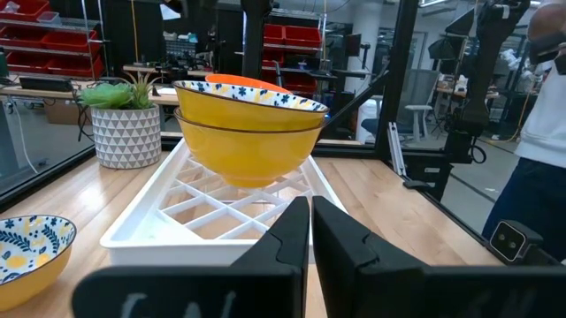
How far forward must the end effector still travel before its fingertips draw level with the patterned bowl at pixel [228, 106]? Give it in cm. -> 7.7
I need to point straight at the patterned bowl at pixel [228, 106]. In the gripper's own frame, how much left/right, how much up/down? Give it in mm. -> left by 45 / up by 28
